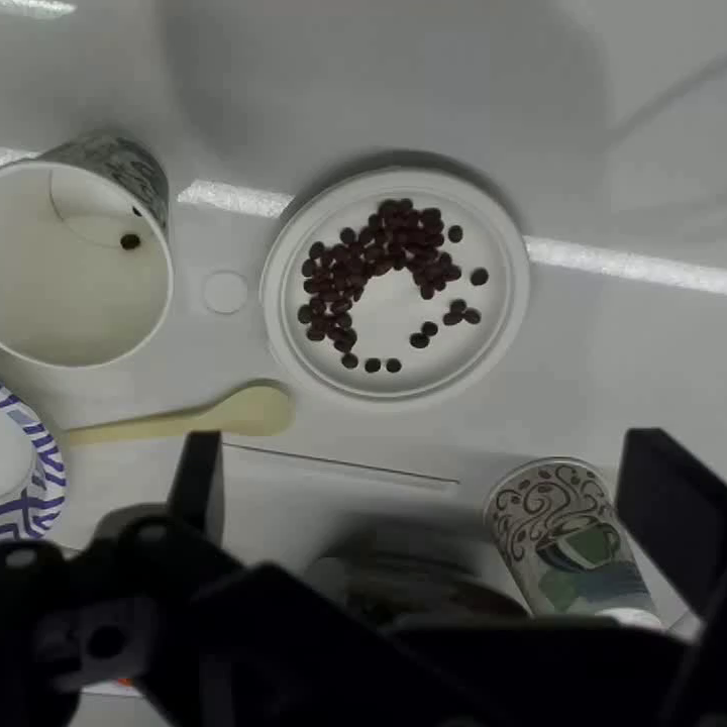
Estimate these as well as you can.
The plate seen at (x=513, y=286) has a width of 15.1 cm.
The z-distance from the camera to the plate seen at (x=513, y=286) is 41.7 cm.
